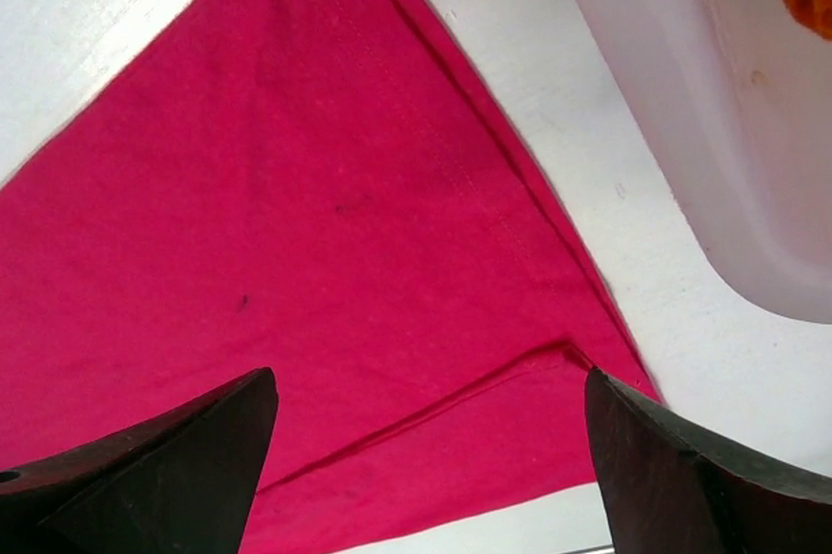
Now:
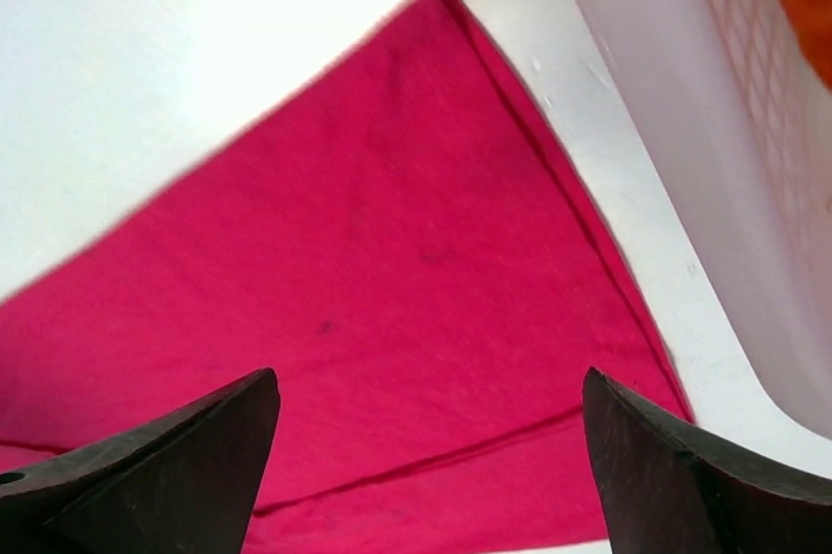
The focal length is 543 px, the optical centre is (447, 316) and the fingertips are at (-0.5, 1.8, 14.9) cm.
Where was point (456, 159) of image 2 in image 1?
[361, 90]
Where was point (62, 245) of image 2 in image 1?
out of view
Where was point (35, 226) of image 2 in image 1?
out of view
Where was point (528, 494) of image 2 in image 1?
[482, 454]
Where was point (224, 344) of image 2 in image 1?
[134, 337]
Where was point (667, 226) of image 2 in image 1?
[592, 145]
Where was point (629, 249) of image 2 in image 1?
[554, 174]
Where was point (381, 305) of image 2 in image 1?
[301, 269]
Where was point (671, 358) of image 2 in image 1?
[609, 289]
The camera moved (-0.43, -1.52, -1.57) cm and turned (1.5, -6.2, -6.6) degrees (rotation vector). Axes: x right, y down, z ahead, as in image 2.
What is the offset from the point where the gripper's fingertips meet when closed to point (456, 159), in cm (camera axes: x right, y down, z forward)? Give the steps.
Match in image 1: (361, 90)
Lens distortion: small
With the camera's turn undone = (361, 90) rotated by (-1.5, 6.2, 6.6) degrees = (446, 103)
Disparity in y = 103 - 159 = -56 px
Pixels from centre = 103 - 316 = -213 px
Depth = (focal length * move down - pixels from centre * move ahead) / disparity = (543 * (-1.52) - (-213) * (-1.57)) / (-56) = (-825.36 - 334.41) / (-56) = -1159.77 / (-56) = 20.7 cm
Right of the camera = (x - centre x) * depth / focal length = (456 - 447) * 20.7 / 543 = 0.3 cm
Down from the camera = (y - centre y) * depth / focal length = (159 - 316) * 20.7 / 543 = -6.0 cm
From the fingertips = (right, down, depth) - fingertips = (0.3, -6.0, 20.7) - (-0.5, 1.8, 14.9) = (0.8, -7.8, 5.8) cm
Would the fingertips close on that exact spot? no
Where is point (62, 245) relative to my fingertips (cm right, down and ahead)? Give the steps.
Match in image 1: out of view, so can't triangulate
Depth by eye ≈ 29.5 cm
Right of the camera ≈ -21.2 cm
Down from the camera ≈ -3.9 cm
From the fingertips = (right, down, depth) - fingertips = (-21.2, -3.9, 29.5) - (-0.5, 1.8, 14.9) = (-20.7, -5.7, 14.6) cm
Would the fingertips close on that exact spot? no
